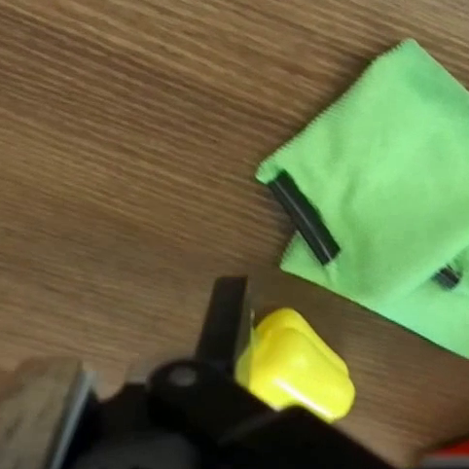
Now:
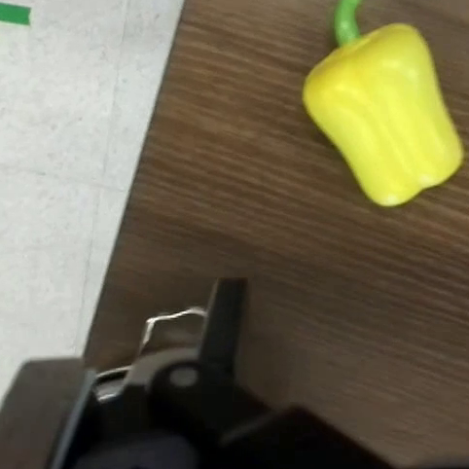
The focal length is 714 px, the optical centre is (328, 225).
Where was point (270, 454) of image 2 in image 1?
on the gripper
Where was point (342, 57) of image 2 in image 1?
out of view
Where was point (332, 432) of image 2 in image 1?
on the gripper
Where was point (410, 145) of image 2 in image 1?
out of view
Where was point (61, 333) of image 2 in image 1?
out of view
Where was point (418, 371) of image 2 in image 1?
out of view
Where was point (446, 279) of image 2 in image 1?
out of view
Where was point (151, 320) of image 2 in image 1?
out of view
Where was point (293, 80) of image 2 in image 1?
out of view
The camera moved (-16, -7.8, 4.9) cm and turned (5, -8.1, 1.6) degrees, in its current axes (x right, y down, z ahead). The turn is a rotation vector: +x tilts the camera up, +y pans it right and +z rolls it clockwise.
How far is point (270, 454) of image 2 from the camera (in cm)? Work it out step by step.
In image 1: it moves with the camera, so can't triangulate
Depth by eye ≈ 8.8 cm
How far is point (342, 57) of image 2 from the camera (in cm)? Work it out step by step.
In image 1: out of view, so can't triangulate
Depth by eye ≈ 23.1 cm
